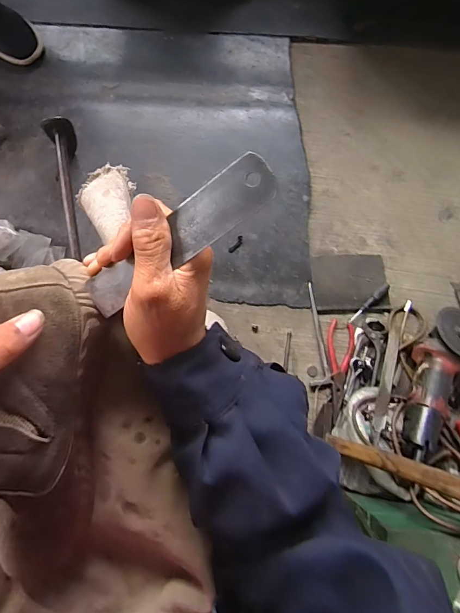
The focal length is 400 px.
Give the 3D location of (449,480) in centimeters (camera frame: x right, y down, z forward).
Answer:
(28.1, 21.6, 60.9)

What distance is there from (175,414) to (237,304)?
51.2 centimetres

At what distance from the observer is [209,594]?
0.333 metres

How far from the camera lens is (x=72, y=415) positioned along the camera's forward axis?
0.308 m

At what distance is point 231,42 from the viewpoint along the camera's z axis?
2.643ft

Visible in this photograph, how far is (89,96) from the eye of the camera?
76.1 cm

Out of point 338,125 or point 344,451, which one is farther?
point 338,125

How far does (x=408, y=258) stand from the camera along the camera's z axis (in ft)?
2.691

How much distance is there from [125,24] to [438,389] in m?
0.951

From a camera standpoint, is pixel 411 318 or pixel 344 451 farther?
pixel 411 318

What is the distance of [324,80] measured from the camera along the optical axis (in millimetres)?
826

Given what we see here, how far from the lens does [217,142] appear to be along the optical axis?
80.1cm

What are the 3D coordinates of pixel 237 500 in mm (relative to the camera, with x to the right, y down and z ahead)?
(2, 120, 287)

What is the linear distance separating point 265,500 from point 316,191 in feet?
2.209

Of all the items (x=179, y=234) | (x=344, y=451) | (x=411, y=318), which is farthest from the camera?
(x=411, y=318)

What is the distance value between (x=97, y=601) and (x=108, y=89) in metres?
0.831

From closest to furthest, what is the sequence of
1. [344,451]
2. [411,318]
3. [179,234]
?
[179,234]
[344,451]
[411,318]

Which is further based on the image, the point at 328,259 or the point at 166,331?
the point at 328,259

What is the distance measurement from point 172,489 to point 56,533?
0.101 m

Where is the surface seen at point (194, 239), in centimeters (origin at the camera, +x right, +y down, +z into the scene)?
(-2.4, -4.5, 25.2)

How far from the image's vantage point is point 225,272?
0.794m

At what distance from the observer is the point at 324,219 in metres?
0.827

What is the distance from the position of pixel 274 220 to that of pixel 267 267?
0.312 feet
